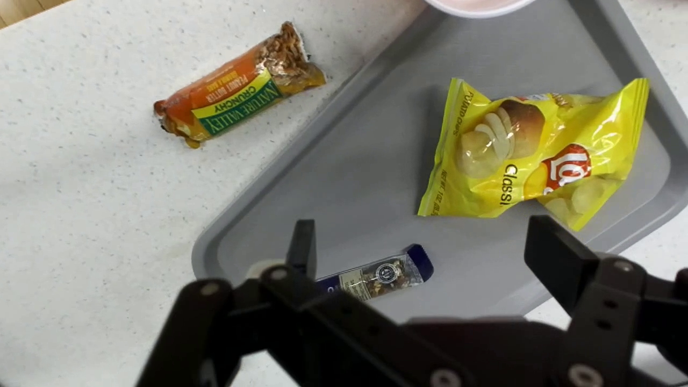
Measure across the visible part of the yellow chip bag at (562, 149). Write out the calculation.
Real size ≈ 13.8 cm
Opposite edges: (439, 138), (635, 156)
Apparent size = √((635 - 439)² + (156 - 138)²) = 197 px
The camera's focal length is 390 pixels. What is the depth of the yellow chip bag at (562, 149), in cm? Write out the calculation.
Distance = focal length · real size / apparent size = 390 · 13.8 / 197 = 27.3 cm
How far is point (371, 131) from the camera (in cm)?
32.9
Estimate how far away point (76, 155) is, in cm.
33.2
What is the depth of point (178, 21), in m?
0.288
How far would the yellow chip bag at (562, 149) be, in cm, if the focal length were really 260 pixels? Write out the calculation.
Distance = focal length · real size / apparent size = 260 · 13.8 / 197 = 18.2 cm
